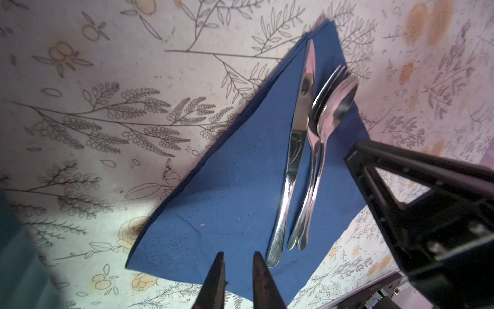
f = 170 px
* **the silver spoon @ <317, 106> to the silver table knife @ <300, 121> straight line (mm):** 17
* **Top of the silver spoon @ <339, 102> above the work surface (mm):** 15
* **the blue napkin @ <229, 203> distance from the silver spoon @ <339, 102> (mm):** 113
